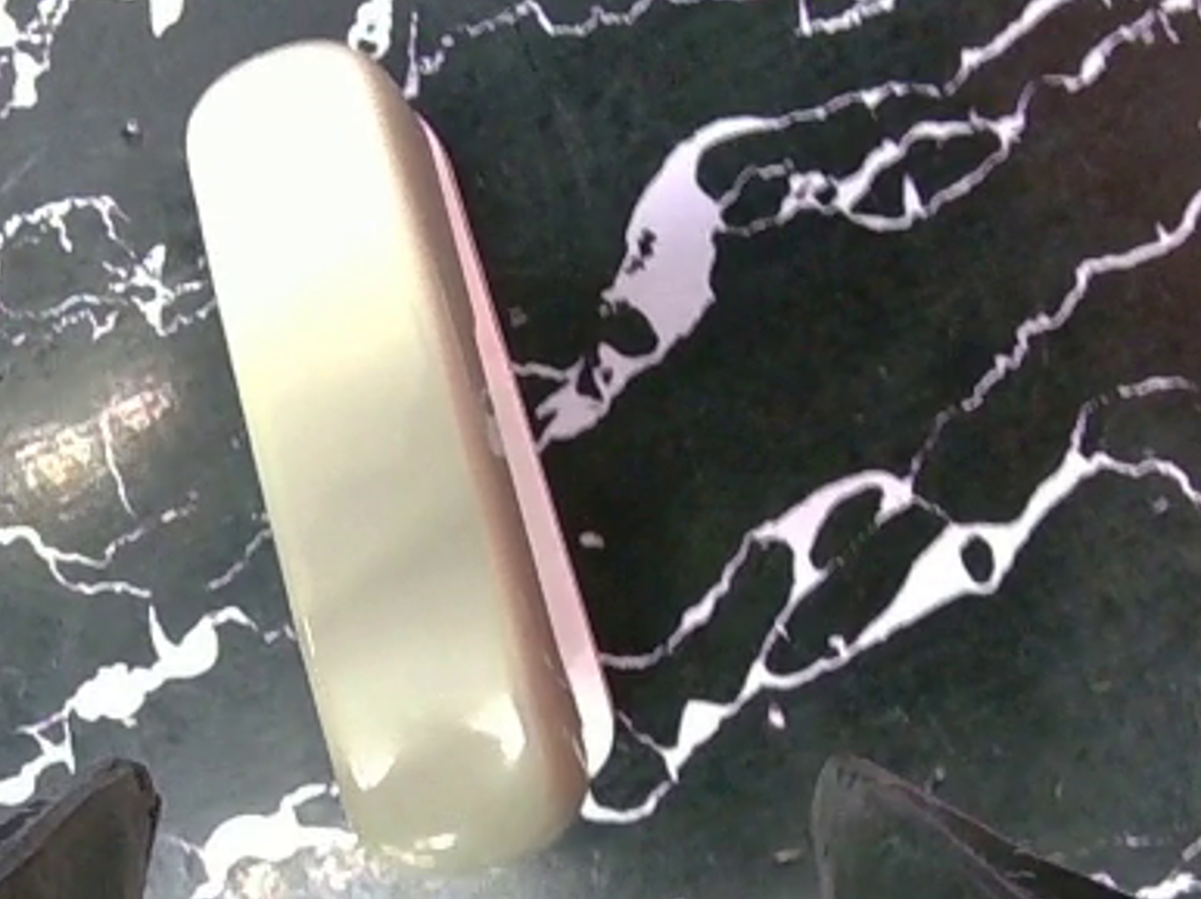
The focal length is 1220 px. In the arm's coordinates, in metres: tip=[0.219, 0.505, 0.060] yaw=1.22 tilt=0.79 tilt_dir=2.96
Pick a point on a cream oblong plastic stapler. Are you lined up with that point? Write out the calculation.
Cream oblong plastic stapler: at (449, 657)
Where the gripper would land, going straight down: (486, 790)
Error right in the image ≈ -0.003 m
Error up in the image ≈ 0.017 m
Image right, in the arm's axes = (cos(yaw), sin(yaw)) = (cos(1.22), sin(1.22)) = (0.344, 0.939)
Image up, in the arm's axes = (-sin(yaw), cos(yaw)) = (-0.939, 0.344)
Move = error right × image right + error up × image up = -0.003 × (0.344, 0.939) + 0.017 × (-0.939, 0.344) = (-0.017, 0.003) m
Goal = tip + move = (0.219, 0.505) + (-0.017, 0.003) = (0.202, 0.508) m
Distance to move = √((-0.017)² + 0.003²) = 0.017 m
Lined up (within 0.02 m)? 0.017 < 0.02, so yes
